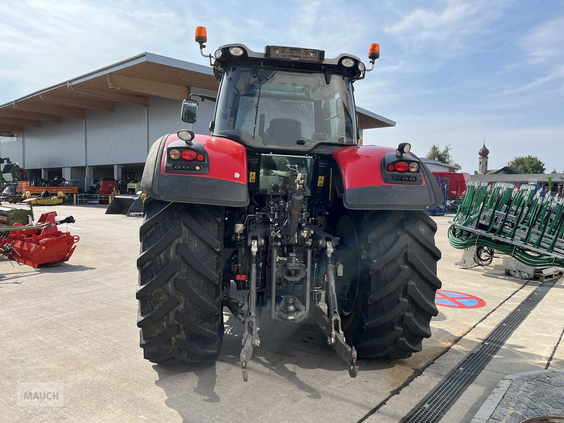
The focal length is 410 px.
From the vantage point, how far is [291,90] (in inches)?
143

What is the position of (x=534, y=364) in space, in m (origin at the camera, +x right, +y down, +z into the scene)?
(2.13, 1.29, 3.48)

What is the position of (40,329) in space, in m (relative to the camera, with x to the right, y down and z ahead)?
(-2.36, 1.15, 4.03)

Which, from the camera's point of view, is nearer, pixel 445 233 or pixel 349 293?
pixel 349 293

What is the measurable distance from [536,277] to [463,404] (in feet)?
17.8

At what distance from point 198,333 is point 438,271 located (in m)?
5.96

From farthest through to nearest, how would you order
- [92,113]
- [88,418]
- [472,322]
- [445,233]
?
1. [92,113]
2. [445,233]
3. [472,322]
4. [88,418]

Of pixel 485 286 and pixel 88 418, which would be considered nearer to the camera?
pixel 88 418

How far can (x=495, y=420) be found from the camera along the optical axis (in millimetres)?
2381

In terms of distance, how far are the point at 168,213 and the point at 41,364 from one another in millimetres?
1685

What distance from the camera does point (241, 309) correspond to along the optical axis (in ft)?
10.5

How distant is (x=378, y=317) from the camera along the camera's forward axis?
118 inches

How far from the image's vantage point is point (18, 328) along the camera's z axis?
4039 mm

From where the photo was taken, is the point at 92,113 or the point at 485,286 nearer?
the point at 485,286

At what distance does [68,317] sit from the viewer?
4.41m

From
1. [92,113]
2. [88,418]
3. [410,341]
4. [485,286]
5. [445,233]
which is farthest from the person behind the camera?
[92,113]

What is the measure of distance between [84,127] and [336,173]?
33.0 meters

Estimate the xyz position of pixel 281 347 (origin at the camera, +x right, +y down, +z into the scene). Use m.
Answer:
(-0.01, 1.20, 3.65)

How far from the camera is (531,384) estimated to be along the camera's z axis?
2791 mm

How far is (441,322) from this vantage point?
4.54 meters

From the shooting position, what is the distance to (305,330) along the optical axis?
4.10m

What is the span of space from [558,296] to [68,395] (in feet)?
20.9

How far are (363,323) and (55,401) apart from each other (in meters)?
2.16
